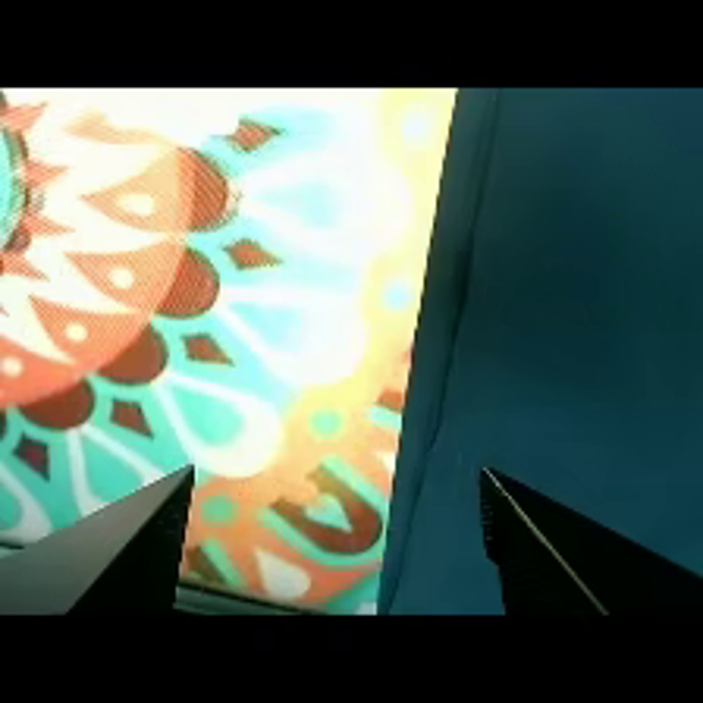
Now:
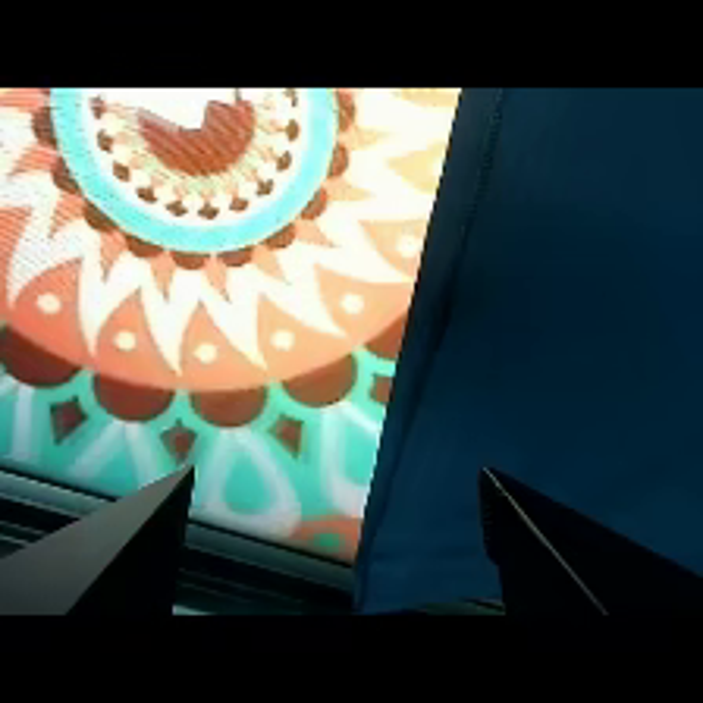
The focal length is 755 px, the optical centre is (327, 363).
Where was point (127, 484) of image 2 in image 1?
hidden
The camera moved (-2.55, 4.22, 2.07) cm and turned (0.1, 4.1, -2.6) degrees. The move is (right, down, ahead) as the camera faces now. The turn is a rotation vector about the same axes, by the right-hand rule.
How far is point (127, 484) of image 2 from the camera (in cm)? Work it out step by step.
Match in image 1: hidden, so can't triangulate
Depth by eye ≈ 31.1 cm
